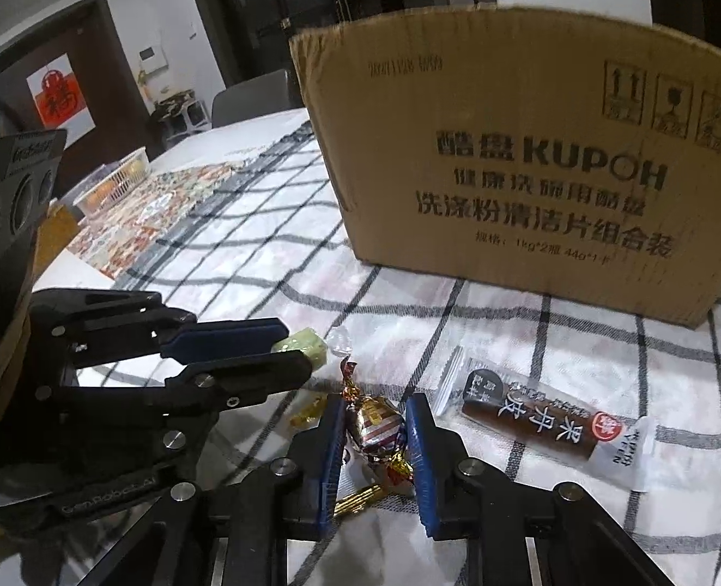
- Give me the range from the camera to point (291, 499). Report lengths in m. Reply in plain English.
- Along the camera's viewing axis, point (291, 499) is 0.068 m out.
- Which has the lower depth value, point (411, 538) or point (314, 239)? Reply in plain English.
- Looking at point (411, 538) and point (314, 239), the camera sits closer to point (411, 538).
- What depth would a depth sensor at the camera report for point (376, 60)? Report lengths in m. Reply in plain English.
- The distance between the lens and point (376, 60) is 0.117 m.
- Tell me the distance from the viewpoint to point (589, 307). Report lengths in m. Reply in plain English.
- From the lens, point (589, 307) is about 0.159 m away.
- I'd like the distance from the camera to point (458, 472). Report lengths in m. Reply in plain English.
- The camera is separated from point (458, 472) by 0.073 m.
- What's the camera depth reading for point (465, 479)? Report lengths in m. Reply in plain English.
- The distance from the camera to point (465, 479) is 0.070 m.
